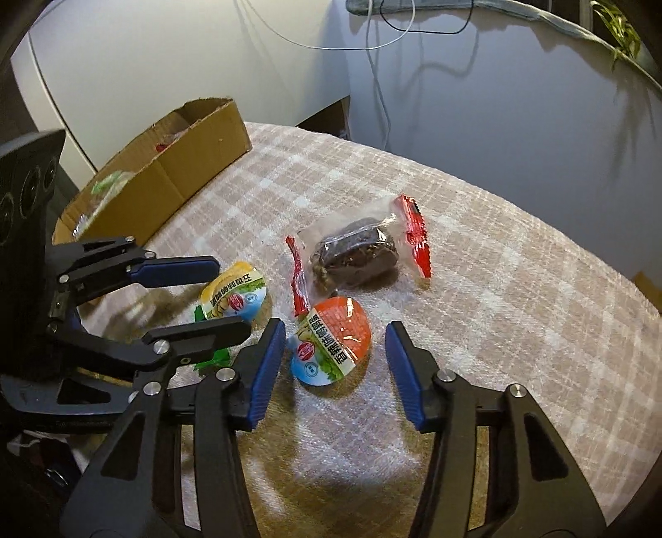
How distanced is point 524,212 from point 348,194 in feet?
0.463

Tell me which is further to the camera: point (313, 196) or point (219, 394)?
point (313, 196)

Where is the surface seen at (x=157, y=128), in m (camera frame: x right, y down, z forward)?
(-0.261, -0.199, 0.273)

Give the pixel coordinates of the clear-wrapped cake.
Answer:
(354,255)

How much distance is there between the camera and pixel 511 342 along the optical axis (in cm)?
10.9

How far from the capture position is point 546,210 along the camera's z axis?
452mm

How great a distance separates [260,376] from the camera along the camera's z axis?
7.8 centimetres

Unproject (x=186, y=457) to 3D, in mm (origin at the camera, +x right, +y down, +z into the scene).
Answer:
(-85, 113, 97)

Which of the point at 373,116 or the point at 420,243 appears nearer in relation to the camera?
the point at 420,243

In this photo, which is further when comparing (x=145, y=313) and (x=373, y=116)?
(x=373, y=116)

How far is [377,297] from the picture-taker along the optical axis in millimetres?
139

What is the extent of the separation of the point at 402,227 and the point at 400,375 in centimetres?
7.9

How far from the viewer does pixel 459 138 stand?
20.05 inches

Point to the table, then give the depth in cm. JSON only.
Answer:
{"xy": [497, 290], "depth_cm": 12.7}

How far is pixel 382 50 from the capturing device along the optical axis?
445 mm

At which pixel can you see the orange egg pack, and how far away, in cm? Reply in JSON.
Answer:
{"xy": [331, 346], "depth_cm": 11.0}

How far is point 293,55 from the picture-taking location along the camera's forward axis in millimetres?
417

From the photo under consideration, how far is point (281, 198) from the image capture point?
198mm

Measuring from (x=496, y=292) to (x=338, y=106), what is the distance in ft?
2.315

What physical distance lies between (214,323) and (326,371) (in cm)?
5.7
